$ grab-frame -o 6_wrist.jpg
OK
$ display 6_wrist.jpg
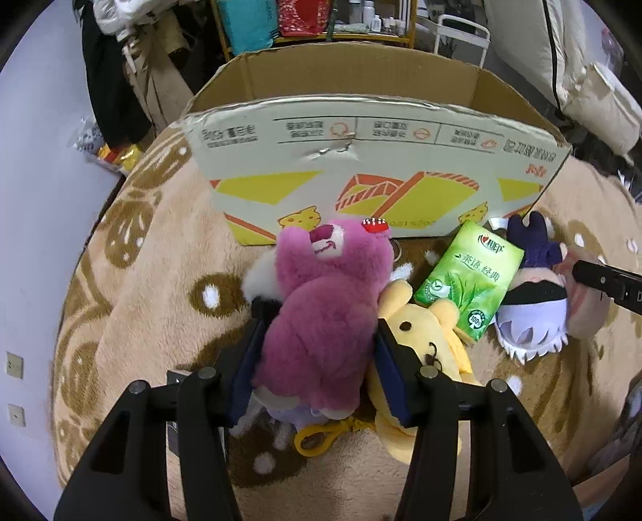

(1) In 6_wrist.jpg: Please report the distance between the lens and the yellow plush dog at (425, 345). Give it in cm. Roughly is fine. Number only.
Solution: 12
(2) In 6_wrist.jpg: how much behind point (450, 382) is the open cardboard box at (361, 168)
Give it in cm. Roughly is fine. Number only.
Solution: 6
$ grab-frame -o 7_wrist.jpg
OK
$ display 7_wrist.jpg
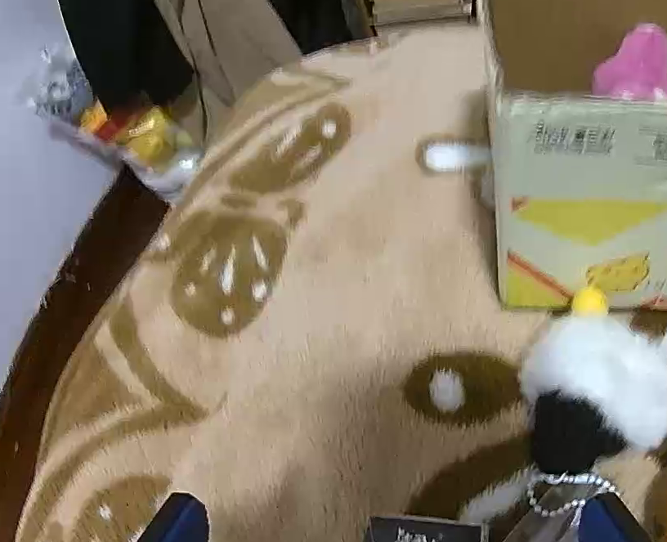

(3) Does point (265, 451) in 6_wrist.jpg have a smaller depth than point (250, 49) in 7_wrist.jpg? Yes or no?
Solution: yes
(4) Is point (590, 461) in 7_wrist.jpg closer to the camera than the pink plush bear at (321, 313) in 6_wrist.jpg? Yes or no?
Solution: no
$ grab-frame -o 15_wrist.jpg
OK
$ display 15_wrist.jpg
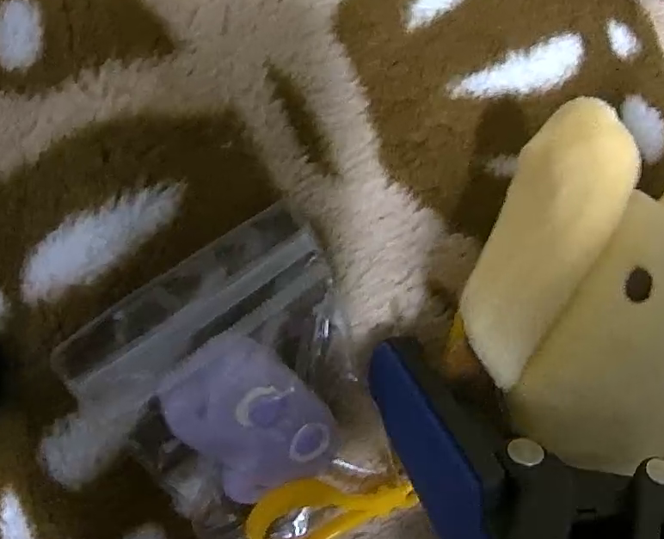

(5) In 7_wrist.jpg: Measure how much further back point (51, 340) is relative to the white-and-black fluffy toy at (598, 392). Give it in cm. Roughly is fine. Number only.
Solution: 84
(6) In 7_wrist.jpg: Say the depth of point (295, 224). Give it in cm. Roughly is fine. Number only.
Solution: 31
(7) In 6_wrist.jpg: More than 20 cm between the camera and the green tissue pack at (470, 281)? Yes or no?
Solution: no
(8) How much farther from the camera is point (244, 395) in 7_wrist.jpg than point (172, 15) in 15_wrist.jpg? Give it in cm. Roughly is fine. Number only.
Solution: 14
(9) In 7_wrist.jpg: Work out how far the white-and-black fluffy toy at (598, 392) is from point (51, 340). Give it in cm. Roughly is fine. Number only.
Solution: 110
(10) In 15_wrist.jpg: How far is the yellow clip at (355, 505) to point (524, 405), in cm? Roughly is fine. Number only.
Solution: 5
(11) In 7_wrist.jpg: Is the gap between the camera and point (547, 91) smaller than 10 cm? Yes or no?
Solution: no
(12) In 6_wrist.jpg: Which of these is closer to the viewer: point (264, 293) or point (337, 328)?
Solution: point (337, 328)
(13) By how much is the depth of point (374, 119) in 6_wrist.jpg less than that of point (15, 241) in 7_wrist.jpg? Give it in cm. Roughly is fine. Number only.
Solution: 81
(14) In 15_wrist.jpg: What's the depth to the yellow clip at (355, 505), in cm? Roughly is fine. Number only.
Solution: 12
